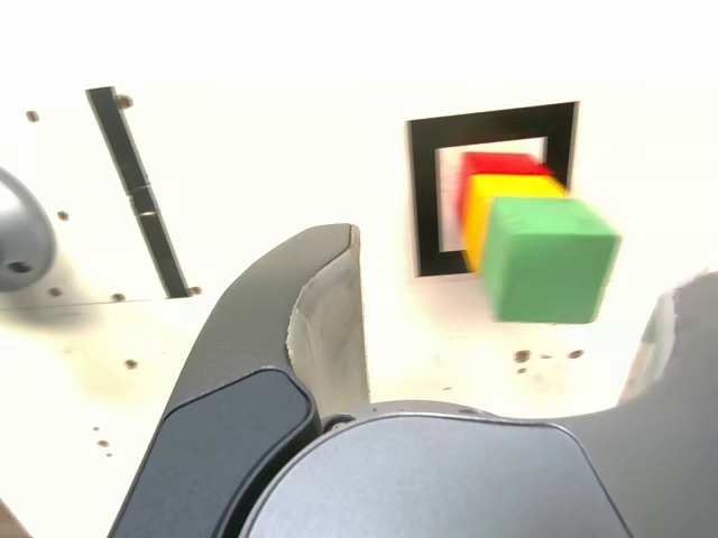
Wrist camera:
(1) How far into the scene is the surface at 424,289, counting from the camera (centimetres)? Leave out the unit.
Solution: 31.3
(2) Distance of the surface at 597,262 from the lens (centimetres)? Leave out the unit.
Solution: 16.5
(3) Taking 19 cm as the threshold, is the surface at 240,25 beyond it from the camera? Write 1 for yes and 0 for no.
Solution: 1
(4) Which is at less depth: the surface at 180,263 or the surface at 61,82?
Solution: surface at 61,82
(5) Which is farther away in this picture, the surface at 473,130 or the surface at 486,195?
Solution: surface at 473,130
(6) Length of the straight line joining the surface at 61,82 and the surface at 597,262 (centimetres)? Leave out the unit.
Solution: 30.7
